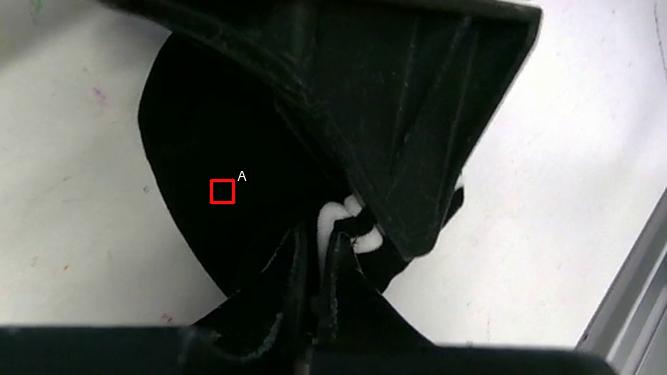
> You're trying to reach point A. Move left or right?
left
